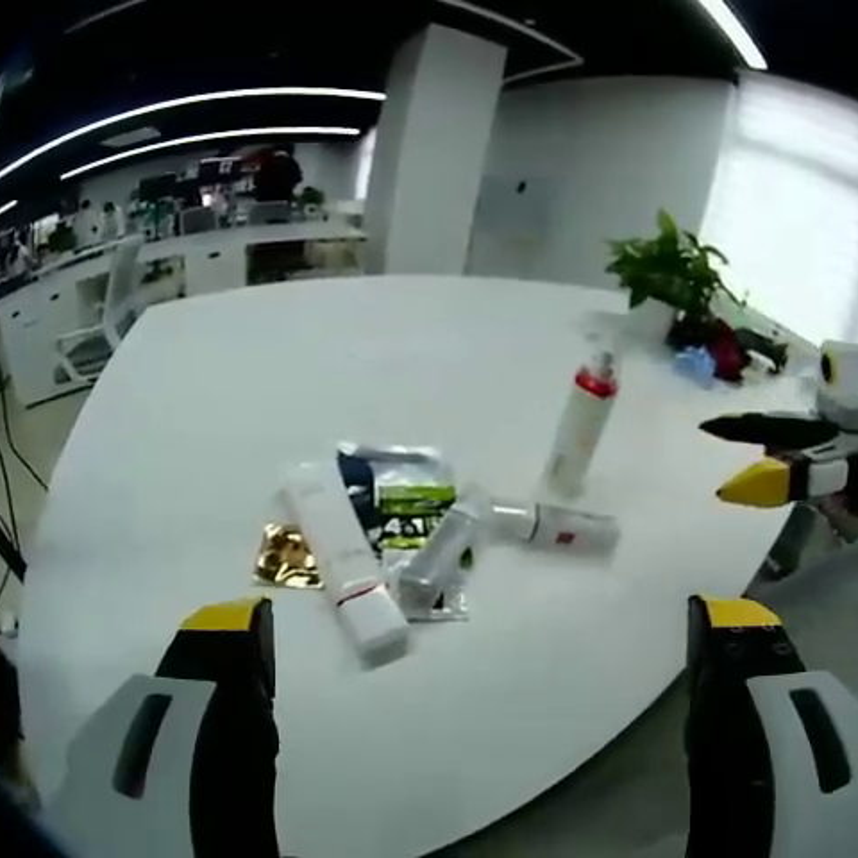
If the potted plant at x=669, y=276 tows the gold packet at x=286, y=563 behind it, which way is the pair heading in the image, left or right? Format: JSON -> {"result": "right"}
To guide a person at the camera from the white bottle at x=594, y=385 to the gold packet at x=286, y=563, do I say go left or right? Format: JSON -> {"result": "left"}
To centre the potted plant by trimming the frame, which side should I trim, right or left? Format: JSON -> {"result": "left"}
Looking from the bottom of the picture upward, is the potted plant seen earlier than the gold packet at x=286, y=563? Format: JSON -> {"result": "no"}
